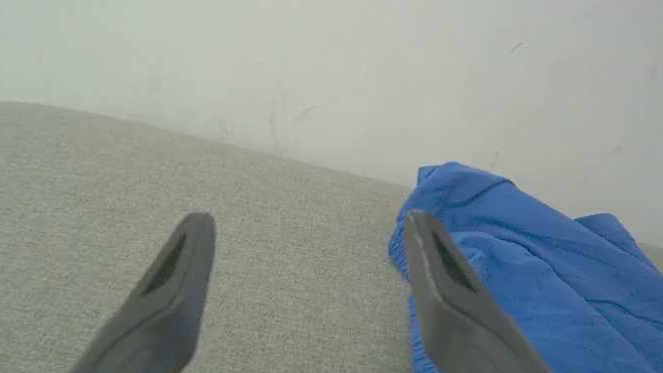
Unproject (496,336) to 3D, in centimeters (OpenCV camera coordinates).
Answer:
(2.4, 2.2, 7.5)

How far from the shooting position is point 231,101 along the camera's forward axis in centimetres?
56.9

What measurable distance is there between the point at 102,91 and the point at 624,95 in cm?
58.7

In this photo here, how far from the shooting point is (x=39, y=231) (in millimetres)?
282

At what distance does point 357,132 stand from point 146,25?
0.865 ft

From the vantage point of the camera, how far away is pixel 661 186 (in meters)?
0.570

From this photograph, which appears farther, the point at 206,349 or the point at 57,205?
the point at 57,205

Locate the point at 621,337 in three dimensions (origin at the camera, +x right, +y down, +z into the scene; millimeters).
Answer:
(138, 72, 239)

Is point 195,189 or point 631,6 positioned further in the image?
point 631,6

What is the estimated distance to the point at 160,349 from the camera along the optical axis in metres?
0.078

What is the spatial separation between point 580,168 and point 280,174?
365 mm

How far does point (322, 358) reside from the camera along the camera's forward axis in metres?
0.244

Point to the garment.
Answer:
[588, 309]

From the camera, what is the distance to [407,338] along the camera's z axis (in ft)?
0.871

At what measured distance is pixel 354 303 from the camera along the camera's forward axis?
28.1cm

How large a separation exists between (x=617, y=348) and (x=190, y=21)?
0.481 metres

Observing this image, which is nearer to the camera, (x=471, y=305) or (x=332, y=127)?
(x=471, y=305)

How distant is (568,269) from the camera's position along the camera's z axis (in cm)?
29.7
